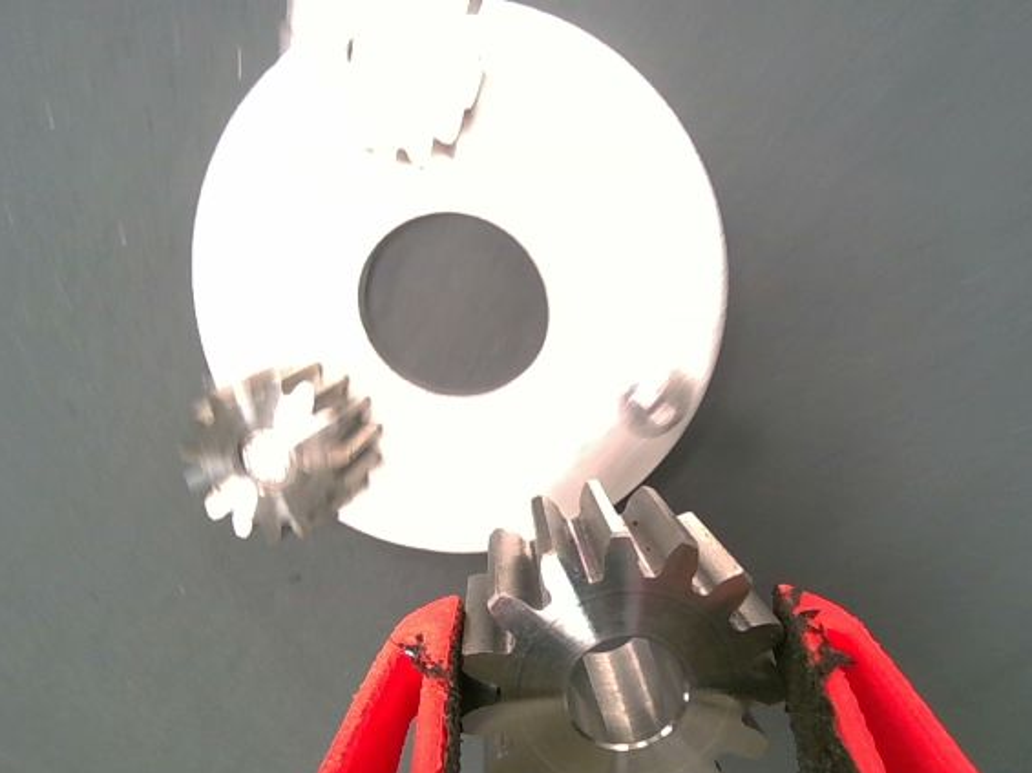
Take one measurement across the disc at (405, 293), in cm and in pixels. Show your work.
True span ≈ 13.8 cm
Edges: (204, 342), (719, 219)
Apparent span = √((719 - 204)² + (342 - 219)²) = 529 px
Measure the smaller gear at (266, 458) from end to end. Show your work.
True span ≈ 4.6 cm
Edges: (189, 488), (369, 420)
Apparent span = √((369 - 189)² + (488 - 420)²) = 192 px
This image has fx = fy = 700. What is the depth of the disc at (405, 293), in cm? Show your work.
Depth = focal length × true span / apparent span = 700 × 13.8 / 529 = 18.3 cm
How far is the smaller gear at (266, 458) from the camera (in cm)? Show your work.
Depth = focal length × true span / apparent span = 700 × 4.6 / 192 = 16.8 cm
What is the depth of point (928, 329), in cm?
19.0
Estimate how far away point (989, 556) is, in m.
0.208
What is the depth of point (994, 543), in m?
0.207
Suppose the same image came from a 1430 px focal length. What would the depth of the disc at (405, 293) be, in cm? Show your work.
Depth = focal length × true span / apparent span = 1430 × 13.8 / 529 = 37.3 cm
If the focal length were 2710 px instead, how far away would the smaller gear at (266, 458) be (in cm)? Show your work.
Depth = focal length × true span / apparent span = 2710 × 4.6 / 192 = 64.9 cm
